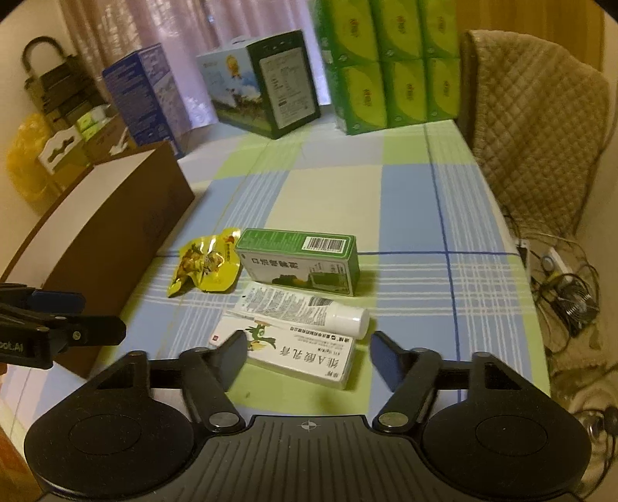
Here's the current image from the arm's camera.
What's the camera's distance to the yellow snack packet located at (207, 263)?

13.1 in

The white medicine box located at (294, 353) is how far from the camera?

9.0 in

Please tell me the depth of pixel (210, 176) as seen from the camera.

19.4 in

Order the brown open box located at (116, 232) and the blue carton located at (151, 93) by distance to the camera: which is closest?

the brown open box

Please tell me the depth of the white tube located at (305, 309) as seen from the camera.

10.5 in

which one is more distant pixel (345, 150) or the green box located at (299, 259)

pixel (345, 150)

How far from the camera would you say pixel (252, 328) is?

9.9 in

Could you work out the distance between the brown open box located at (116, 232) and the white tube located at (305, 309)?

10.4 in

